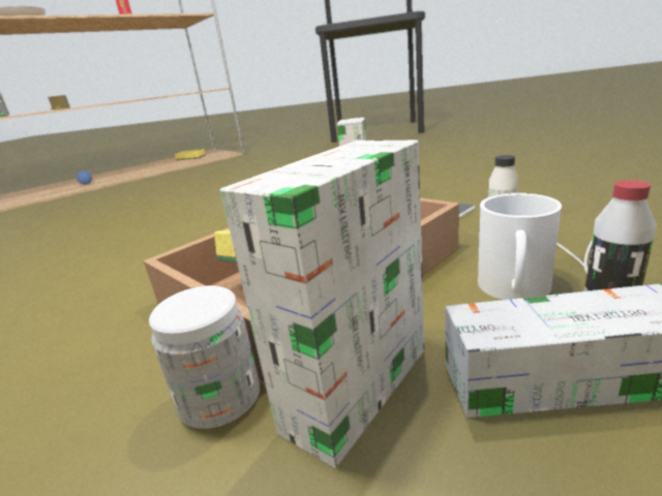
> Depth order question: does the mug at pixel 504,242 come after the box at pixel 332,285 going away from the camera?
Yep.
> Depth order question: does the jar at pixel 205,355 come after the point at 426,388 going away from the camera?
Nope.
> Depth order question: does the point at 483,372 come after the bottle at pixel 622,239 going away from the camera?
Nope.
> Depth order question: does the point at 222,254 come after the point at 428,371 going away from the camera?
Yep.
> Depth order question: does the point at 409,354 come after the point at 645,118 going away from the camera?
Nope.
> Along the viewing direction, how far away is the point at 615,333 (millimeters)? Leave out the unit.
304
> Could you tell me how far apart the bottle at pixel 622,239 and the box at pixel 332,285 really are (millimeters)? Leave out the unit.
331
> Measure the jar at pixel 205,355 to the point at 615,333, straight line. [millimeters] Leave out the unit.
320
